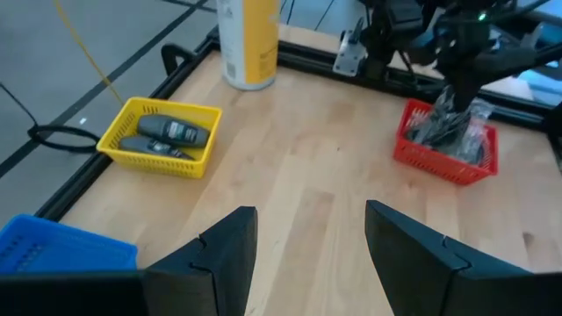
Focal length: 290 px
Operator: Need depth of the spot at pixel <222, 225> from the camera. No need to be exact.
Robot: Approximately 8 cm.
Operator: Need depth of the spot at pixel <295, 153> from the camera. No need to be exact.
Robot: Approximately 48 cm.
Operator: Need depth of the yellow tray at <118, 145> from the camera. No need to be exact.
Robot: Approximately 42 cm.
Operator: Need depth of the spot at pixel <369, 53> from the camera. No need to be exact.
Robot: Approximately 57 cm.
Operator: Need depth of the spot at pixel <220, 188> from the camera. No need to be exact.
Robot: Approximately 43 cm.
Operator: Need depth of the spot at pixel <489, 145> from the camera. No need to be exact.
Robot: Approximately 45 cm.
